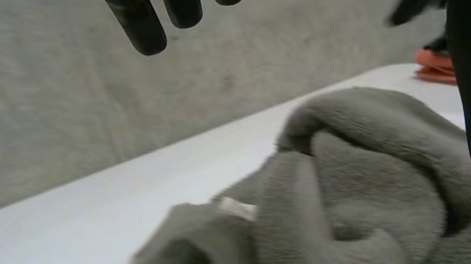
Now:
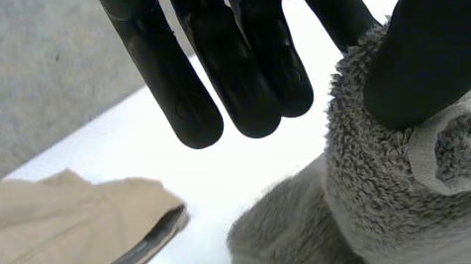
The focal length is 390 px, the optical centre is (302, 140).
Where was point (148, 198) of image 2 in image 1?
out of view
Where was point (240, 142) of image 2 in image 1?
out of view
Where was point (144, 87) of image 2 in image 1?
[29, 198]
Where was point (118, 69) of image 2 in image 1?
[2, 174]
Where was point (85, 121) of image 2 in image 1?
out of view
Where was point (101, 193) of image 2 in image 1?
out of view
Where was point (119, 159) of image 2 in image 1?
out of view
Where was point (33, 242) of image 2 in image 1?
out of view
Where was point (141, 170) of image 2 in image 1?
out of view
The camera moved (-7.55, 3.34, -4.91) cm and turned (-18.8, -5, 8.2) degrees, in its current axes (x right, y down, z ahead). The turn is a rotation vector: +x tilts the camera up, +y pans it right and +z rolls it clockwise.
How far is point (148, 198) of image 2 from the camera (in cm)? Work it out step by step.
In image 1: out of view, so can't triangulate
Depth: about 31.2 cm
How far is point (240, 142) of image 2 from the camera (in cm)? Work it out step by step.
In image 1: out of view, so can't triangulate
Depth: about 38.5 cm
